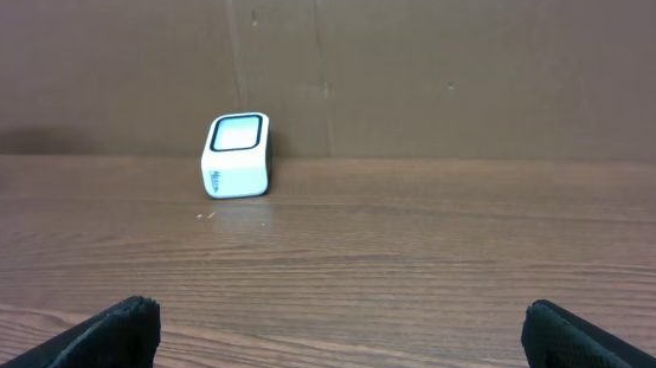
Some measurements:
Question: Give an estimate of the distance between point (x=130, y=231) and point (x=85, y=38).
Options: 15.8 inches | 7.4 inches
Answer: 15.8 inches

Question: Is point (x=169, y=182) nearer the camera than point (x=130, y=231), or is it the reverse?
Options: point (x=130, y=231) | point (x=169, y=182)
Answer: point (x=130, y=231)

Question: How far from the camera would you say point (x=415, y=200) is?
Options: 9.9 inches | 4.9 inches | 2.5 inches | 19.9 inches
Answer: 19.9 inches

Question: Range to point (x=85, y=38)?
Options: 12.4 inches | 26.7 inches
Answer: 26.7 inches

